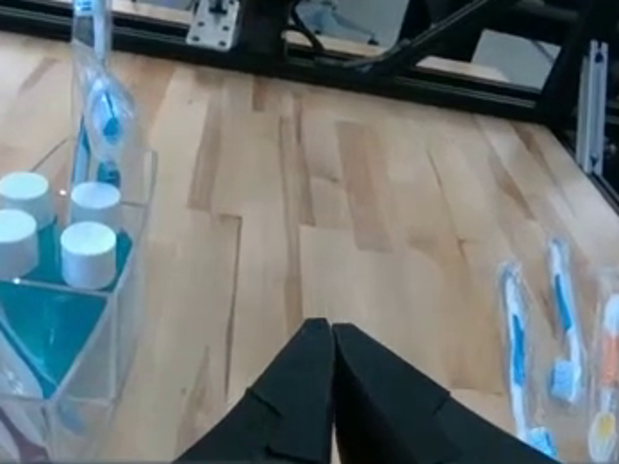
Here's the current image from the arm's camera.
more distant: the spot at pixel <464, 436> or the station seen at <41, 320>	station seen at <41, 320>
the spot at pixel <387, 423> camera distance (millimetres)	68
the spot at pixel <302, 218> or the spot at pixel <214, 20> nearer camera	spot at pixel <302, 218>
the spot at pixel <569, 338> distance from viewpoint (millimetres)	396
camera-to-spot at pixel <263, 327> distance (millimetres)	350
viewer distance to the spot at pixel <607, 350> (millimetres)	397
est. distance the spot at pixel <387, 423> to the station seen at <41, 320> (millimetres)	205
